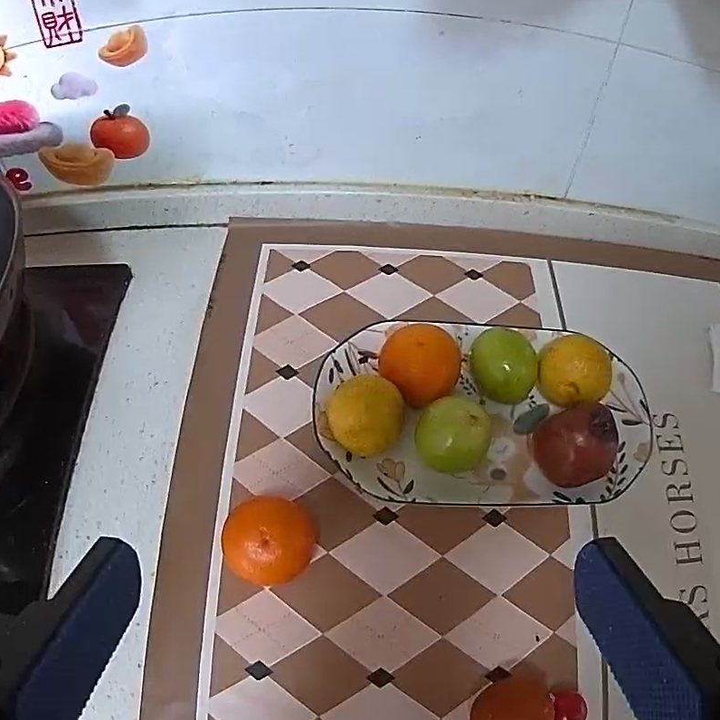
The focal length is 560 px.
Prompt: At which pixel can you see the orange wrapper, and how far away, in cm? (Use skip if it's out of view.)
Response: skip

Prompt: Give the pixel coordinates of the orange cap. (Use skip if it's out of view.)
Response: skip

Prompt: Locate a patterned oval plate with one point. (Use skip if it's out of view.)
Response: (632,406)

